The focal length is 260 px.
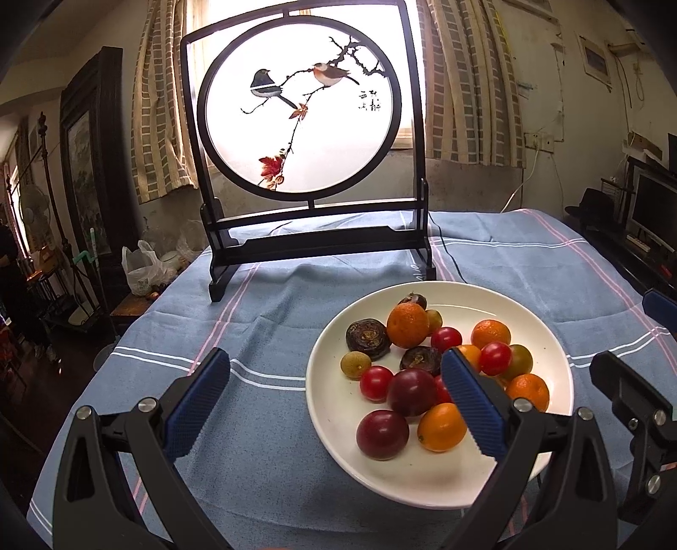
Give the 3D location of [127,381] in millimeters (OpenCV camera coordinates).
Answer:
(-263, 131, 232)

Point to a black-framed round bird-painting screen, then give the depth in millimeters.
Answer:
(303, 127), 325 millimeters

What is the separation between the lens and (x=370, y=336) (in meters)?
0.247

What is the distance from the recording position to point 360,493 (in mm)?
143

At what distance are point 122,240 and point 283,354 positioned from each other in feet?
4.524

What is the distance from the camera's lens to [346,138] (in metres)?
0.337

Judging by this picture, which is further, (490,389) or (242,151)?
(242,151)

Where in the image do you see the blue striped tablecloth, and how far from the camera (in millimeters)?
[271, 322], 318 millimeters

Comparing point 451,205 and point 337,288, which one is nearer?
point 337,288

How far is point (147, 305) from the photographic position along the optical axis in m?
0.900

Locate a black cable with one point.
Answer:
(456, 265)

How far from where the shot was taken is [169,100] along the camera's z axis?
2.409ft

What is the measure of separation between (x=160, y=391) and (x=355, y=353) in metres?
0.227

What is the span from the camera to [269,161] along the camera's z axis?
0.347 meters

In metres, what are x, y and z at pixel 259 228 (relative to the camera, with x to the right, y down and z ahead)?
(-0.184, -0.122, 0.606)

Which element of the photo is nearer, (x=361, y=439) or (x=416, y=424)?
(x=361, y=439)

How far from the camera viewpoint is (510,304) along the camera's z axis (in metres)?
0.253

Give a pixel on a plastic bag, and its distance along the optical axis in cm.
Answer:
[142,267], 93.6 cm

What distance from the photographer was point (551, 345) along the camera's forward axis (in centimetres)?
19.3

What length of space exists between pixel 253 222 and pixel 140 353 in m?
0.266

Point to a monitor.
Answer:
[652,212]

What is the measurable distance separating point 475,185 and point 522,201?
0.805 feet

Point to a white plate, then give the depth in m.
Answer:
(546, 339), 0.202 m
